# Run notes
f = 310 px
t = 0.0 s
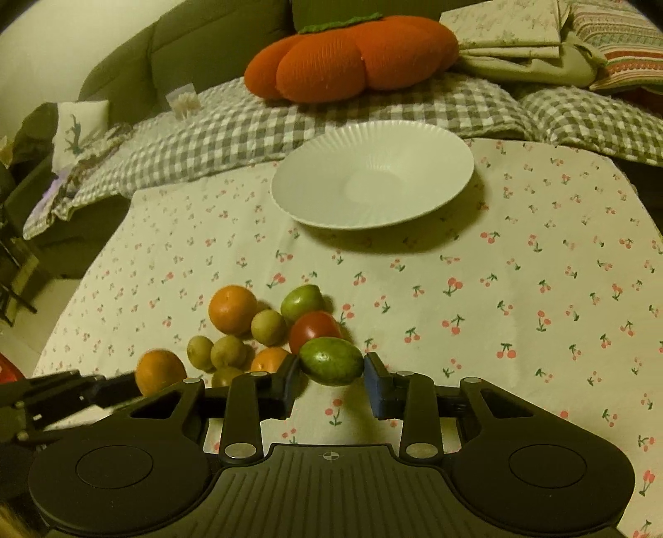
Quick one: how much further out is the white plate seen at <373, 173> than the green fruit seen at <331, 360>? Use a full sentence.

The camera's distance to the white plate seen at <373, 173> is greater than its distance to the green fruit seen at <331, 360> by 8.3 inches.

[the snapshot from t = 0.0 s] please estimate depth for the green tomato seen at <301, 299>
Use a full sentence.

In camera coordinates, the green tomato seen at <301, 299> has a depth of 9.2 inches.

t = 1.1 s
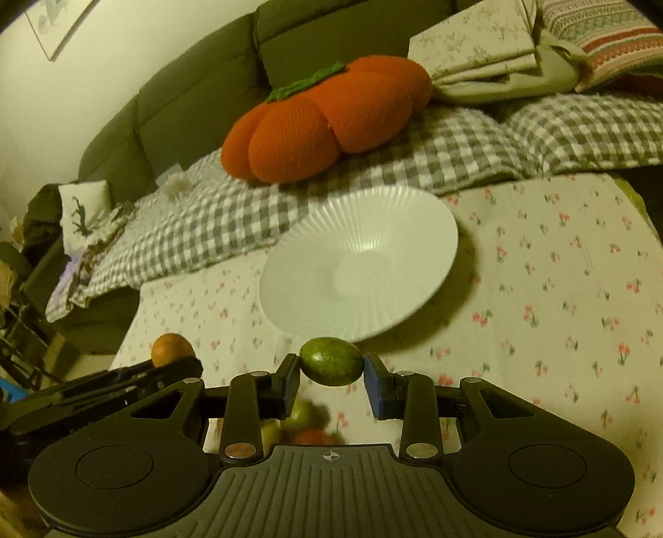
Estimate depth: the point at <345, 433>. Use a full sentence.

The photo places the point at <345, 433> at a depth of 8.9 inches.

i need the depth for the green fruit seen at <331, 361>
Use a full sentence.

The camera sees the green fruit seen at <331, 361> at a depth of 5.2 inches.

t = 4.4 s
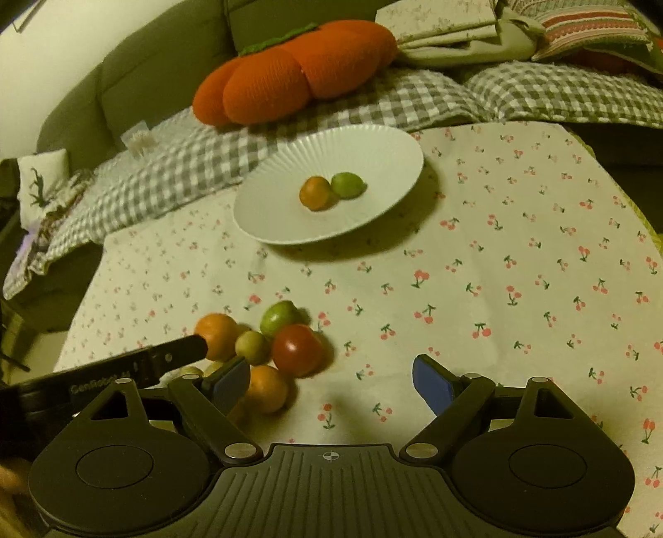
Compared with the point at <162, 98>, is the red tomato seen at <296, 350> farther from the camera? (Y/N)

N

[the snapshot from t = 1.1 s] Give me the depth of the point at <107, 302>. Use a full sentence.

From the lens, the point at <107, 302> is about 27.0 inches away.

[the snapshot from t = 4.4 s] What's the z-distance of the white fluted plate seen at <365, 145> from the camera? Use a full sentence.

The white fluted plate seen at <365, 145> lies at roughly 13.7 inches from the camera.

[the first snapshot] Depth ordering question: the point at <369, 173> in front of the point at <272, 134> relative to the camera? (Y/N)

Y

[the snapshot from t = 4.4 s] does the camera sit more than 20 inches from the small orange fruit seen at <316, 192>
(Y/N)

N

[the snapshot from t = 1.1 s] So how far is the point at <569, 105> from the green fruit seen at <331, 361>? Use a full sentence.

In the real scene, the point at <569, 105> and the green fruit seen at <331, 361> are separated by 19.3 inches, point to point.

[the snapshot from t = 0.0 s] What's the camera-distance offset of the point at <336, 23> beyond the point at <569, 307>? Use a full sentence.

The depth gap between the point at <569, 307> and the farther point at <336, 23> is 7.4 inches.

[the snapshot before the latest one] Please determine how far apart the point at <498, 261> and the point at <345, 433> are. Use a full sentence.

Taking depth into account, the point at <498, 261> and the point at <345, 433> are 8.2 inches apart.

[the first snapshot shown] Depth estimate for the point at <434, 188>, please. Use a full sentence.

The photo places the point at <434, 188> at a depth of 11.0 inches.

